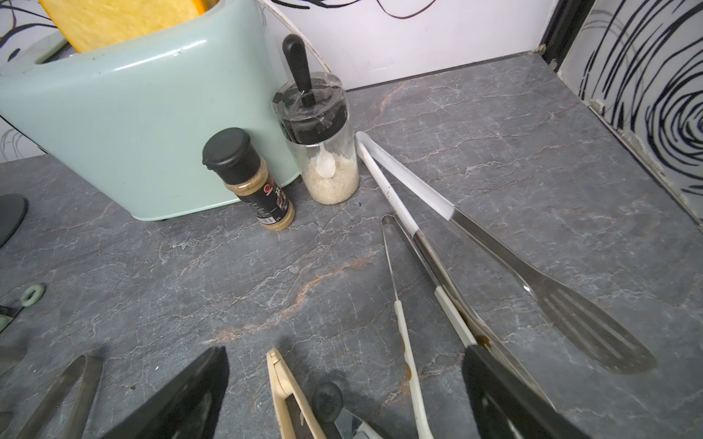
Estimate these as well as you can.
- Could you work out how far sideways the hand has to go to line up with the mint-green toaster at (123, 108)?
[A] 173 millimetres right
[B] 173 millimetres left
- [B]
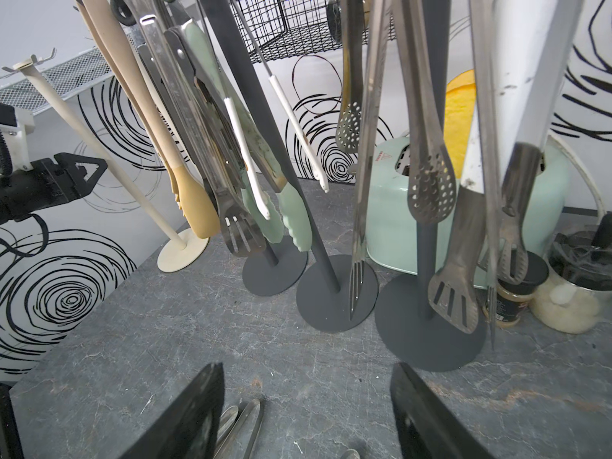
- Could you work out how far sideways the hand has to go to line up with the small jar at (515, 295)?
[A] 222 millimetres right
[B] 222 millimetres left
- [A]
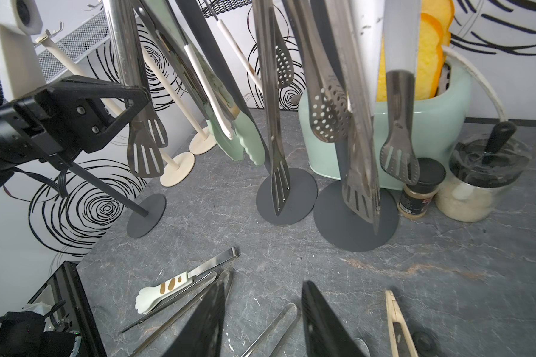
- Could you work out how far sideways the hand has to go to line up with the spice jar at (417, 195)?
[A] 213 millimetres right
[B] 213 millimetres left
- [A]
